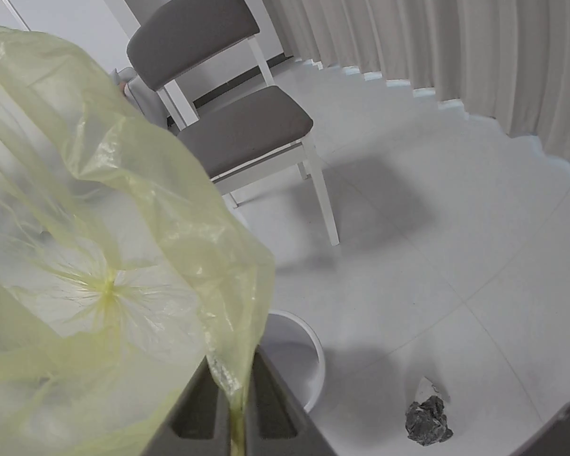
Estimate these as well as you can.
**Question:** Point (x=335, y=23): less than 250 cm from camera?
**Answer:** yes

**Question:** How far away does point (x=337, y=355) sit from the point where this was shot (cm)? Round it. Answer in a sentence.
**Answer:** Point (x=337, y=355) lies at roughly 60 cm from the camera.

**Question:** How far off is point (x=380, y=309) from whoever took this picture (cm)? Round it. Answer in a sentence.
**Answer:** The camera is separated from point (x=380, y=309) by 65 cm.

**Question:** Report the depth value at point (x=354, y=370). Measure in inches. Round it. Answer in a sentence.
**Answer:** The depth of point (x=354, y=370) is 22 in.

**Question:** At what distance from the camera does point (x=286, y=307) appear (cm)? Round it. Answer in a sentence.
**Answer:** The z-distance from the camera to point (x=286, y=307) is 73 cm.

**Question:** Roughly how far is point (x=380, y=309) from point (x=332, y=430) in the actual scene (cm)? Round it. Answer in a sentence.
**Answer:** distance from point (x=380, y=309) to point (x=332, y=430) is roughly 33 cm

